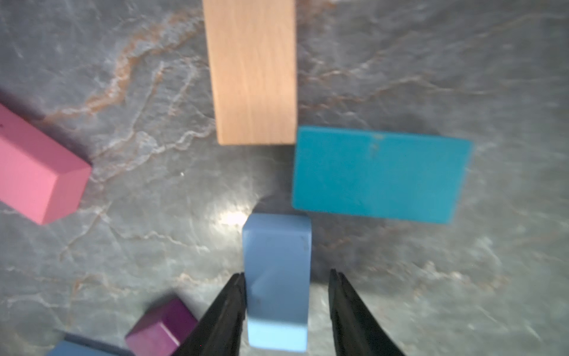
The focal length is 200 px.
- tip-to-teal block at pixel (x=378, y=175) offset: right by 0.033 meters / up by 0.055 meters / forward by 0.003 meters
- forward reach from the jaw tips to the tan block at pixel (x=253, y=71): 0.012 meters
- delta to the light blue block at pixel (x=276, y=277) (gripper frame): left by 0.004 meters / up by 0.012 meters / back by 0.004 meters
- the tan block at pixel (x=253, y=71) L/R of the fingertips: left
- Vertical fingertip aim correction toward the tan block at pixel (x=253, y=71) (wrist cam): up
